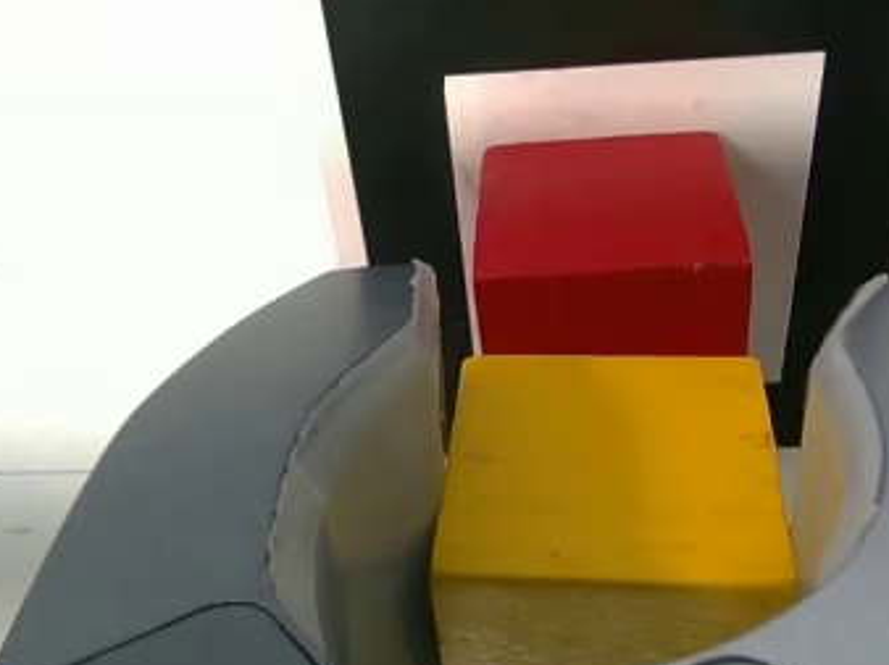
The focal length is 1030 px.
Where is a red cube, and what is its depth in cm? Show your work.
Pixel: (611, 243)
Endpoints: (474, 244), (748, 244)
Span in the image = 748 - 474 = 274 px
True span ≈ 4.0 cm
Distance from the camera = focal length * true span / span in the image = 1030 * 4.0 / 274 = 15.0 cm
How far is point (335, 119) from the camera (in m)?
0.175
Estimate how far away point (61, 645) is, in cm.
7.4
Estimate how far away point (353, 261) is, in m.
0.194
